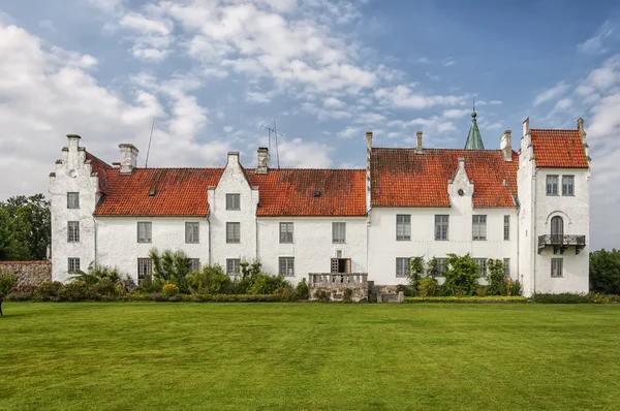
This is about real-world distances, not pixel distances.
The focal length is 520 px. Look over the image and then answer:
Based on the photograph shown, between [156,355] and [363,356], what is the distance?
5.16 metres

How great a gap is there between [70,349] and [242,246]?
23.1m

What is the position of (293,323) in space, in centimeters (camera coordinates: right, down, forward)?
(-60, 444, 1936)

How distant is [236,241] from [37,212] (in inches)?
1193

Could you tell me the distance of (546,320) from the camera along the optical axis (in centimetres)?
2097

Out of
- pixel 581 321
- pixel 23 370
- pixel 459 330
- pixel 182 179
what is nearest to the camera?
pixel 23 370

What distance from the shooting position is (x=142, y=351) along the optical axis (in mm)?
13430

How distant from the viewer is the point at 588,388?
32.9ft

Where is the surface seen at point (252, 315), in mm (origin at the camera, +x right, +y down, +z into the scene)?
(-2478, 4756, 22297)

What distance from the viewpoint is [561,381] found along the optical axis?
34.6 feet

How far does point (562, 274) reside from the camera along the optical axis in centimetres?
3431

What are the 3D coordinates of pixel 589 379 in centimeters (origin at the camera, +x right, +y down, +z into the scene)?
(582, 362, 1073)

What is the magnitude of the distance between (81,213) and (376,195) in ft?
69.3

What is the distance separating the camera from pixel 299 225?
120 ft

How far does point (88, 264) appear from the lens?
3653cm

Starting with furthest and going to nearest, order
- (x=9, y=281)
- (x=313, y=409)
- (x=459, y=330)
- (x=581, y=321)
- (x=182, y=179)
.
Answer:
1. (x=182, y=179)
2. (x=9, y=281)
3. (x=581, y=321)
4. (x=459, y=330)
5. (x=313, y=409)

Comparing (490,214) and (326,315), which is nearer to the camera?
(326,315)

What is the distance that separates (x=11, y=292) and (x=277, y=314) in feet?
63.0

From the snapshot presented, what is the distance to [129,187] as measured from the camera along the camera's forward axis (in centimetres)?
3853

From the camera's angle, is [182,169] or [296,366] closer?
[296,366]

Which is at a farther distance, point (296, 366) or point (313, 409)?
point (296, 366)

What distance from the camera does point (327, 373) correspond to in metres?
11.1

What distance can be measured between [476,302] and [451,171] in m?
10.6
